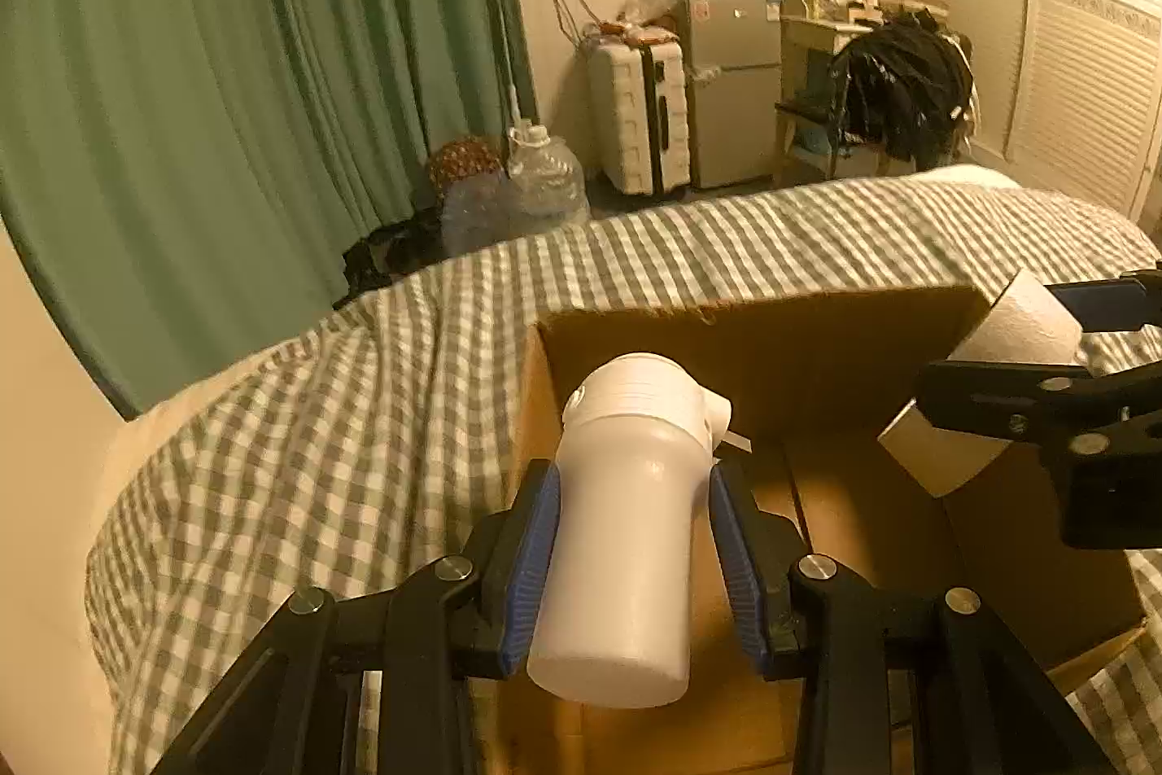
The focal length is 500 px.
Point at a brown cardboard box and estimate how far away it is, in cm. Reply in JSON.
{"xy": [815, 372], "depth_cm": 23.3}
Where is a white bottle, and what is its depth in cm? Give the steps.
Location: (635, 457)
Edges: (559, 519), (690, 540)
Apparent span = √((690 - 559)² + (540 - 519)²) = 133 px
Actual span ≈ 2.8 cm
Depth = focal length · actual span / apparent span = 500 · 2.8 / 133 = 10.5 cm
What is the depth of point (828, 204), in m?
0.451
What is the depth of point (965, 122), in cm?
117.6
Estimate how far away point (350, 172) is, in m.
1.717
